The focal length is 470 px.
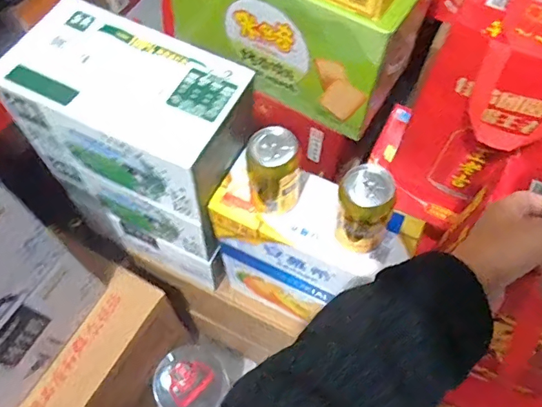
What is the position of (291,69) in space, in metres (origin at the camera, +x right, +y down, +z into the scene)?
(0.038, -0.249, 0.879)

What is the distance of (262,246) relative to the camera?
2.156ft

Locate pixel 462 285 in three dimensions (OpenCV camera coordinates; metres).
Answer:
(0.126, 0.054, 0.310)

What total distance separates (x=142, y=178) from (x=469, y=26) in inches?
20.37

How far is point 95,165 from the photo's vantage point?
645 mm

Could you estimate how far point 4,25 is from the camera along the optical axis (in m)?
0.725

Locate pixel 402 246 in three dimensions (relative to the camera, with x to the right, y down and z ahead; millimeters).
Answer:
(166, 54, 591)

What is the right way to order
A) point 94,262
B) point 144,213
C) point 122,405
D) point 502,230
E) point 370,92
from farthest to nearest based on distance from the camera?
1. point 122,405
2. point 94,262
3. point 370,92
4. point 144,213
5. point 502,230

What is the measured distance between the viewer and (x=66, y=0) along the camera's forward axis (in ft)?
2.085

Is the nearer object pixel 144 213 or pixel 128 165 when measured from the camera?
pixel 128 165

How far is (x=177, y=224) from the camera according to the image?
69.6 centimetres

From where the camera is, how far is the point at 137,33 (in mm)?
611

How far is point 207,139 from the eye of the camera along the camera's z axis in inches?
21.39

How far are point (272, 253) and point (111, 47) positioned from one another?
0.341 meters

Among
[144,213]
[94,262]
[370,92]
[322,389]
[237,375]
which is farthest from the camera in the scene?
[237,375]

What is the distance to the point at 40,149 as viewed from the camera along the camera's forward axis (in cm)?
69.5

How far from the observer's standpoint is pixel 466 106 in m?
0.765

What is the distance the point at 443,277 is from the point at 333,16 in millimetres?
545

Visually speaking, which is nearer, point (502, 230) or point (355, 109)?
point (502, 230)

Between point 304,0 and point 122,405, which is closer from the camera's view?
point 304,0

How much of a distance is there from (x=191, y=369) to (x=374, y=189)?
0.677 metres

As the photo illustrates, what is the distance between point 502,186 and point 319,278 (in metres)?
0.258
